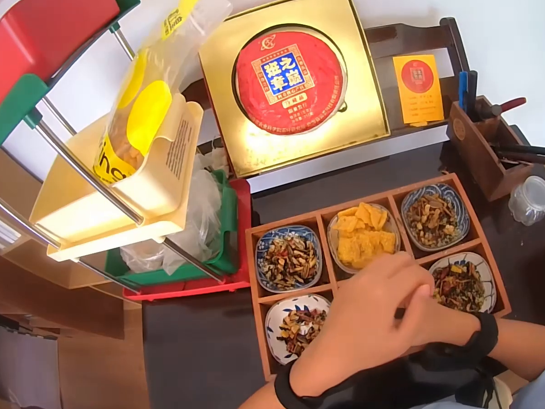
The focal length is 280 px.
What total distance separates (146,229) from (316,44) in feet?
1.23

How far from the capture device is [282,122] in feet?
1.48

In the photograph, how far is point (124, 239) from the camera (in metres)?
0.28

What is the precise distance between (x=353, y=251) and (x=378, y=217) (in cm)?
6.2

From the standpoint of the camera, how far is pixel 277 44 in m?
0.41

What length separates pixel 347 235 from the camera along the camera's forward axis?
351mm

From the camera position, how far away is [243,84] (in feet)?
1.43

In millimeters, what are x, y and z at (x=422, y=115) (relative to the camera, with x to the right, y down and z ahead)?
(282, -171, 462)

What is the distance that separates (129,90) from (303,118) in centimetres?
28.8

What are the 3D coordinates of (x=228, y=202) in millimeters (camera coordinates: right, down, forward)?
(-67, -3, 423)

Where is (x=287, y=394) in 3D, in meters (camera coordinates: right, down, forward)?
(0.007, 0.171, 0.212)

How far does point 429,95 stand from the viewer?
1.468 feet

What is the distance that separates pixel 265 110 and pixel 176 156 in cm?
20.8

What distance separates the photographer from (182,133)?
316 mm

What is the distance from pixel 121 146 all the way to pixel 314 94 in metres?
0.31

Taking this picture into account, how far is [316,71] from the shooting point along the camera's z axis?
415 millimetres

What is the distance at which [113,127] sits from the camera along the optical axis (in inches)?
9.93
